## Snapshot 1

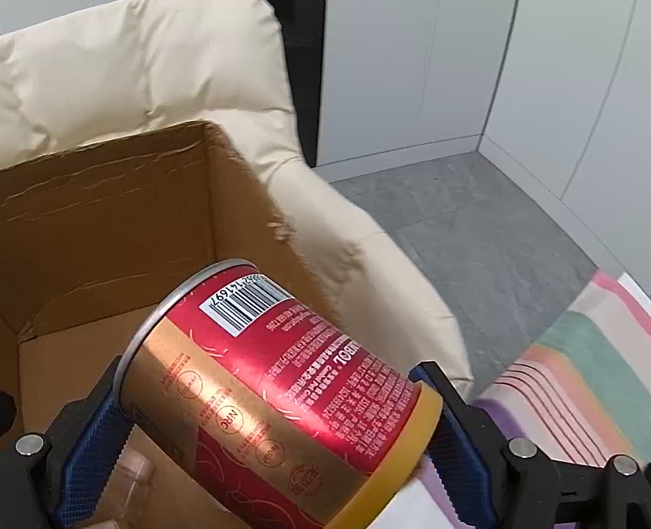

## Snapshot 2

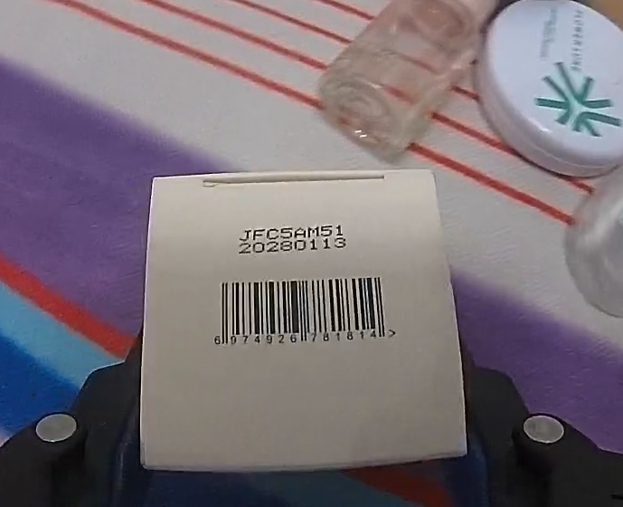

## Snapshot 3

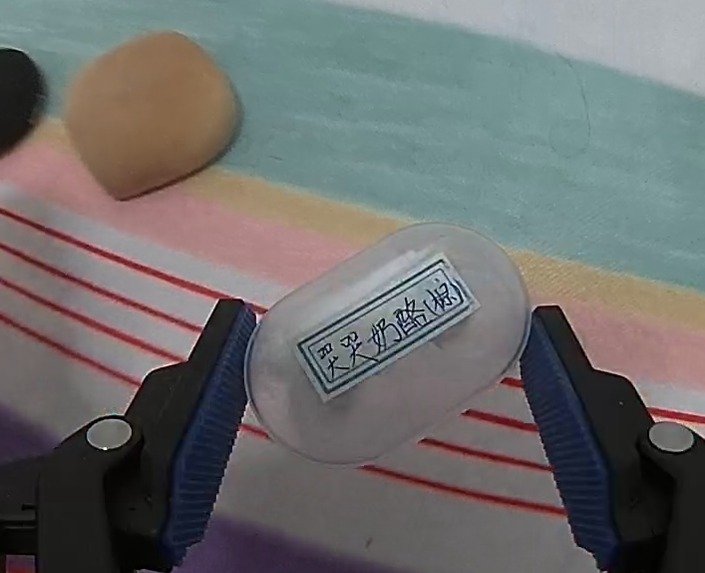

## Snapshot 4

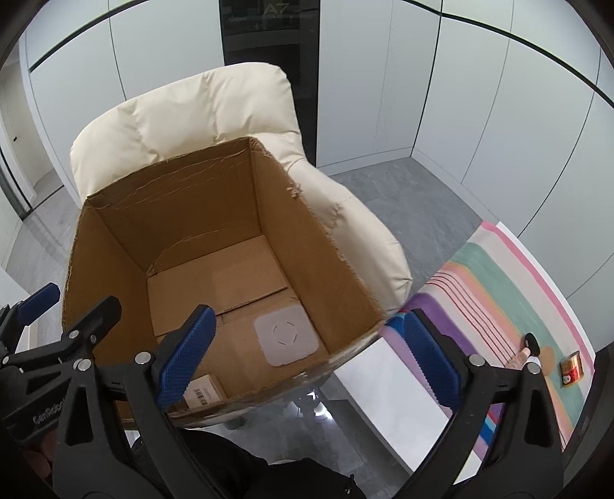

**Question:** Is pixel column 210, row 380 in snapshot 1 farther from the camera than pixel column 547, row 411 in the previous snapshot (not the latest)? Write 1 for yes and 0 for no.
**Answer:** 0

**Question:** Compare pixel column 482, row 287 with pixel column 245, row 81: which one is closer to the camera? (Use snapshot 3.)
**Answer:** Pixel column 482, row 287

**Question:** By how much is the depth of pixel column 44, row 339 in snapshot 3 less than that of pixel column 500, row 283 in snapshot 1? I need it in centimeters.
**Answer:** 88.0 cm

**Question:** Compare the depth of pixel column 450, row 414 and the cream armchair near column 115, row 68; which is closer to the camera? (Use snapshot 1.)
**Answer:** Pixel column 450, row 414

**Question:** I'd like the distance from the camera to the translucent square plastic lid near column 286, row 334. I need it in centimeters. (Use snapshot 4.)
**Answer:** About 32.2 cm

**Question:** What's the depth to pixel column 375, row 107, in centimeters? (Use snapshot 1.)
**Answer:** About 115.3 cm

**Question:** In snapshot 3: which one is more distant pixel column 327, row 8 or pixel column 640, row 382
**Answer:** Pixel column 327, row 8

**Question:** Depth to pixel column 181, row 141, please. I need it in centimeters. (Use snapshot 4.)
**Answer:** About 41.2 cm

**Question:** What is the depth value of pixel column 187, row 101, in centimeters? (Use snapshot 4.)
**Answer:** About 37.9 cm

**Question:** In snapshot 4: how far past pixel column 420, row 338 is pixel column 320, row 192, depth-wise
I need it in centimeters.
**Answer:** About 31.3 cm

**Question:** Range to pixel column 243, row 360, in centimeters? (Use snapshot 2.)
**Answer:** About 8.5 cm

